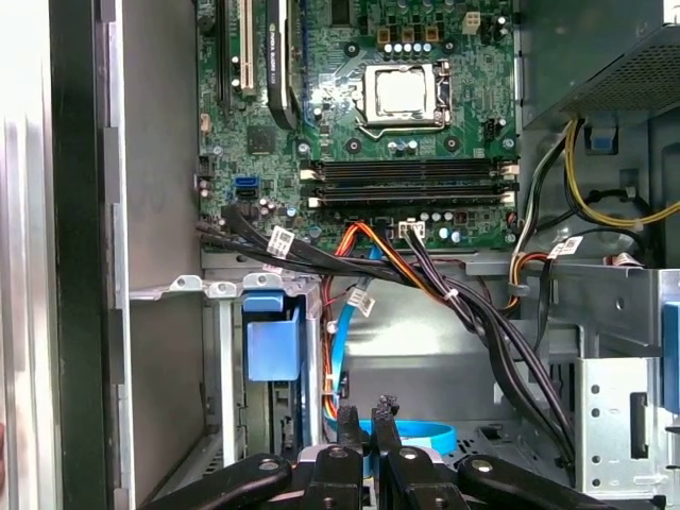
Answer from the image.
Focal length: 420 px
<question>How far does the camera sit from pixel [180, 307] (mm)? Roughly is fine. Number only.</question>
<answer>296</answer>
<question>Now determine: pixel [158, 369] or pixel [533, 80], which is farther from the camera?</question>
<answer>pixel [533, 80]</answer>
<question>Tell me how far into the scene pixel [7, 242] sits, measured from the camera. I need it in mm. Roughly is fine. Number only.</question>
<answer>350</answer>
<question>Is pixel [156, 323] less than 600mm from the camera? (Y/N)</question>
<answer>Y</answer>
<question>How far into the scene is pixel [71, 428], counting from the camera (mm)? Roughly is fine. Number only.</question>
<answer>171</answer>
<question>How far is pixel [658, 347] from me, looking through this camera (mm)? Roughly is fine. Number only.</question>
<answer>179</answer>
<question>Can you estimate how far pixel [533, 80] is from pixel [7, 242] (mm)? Roughly is fine. Number only.</question>
<answer>443</answer>
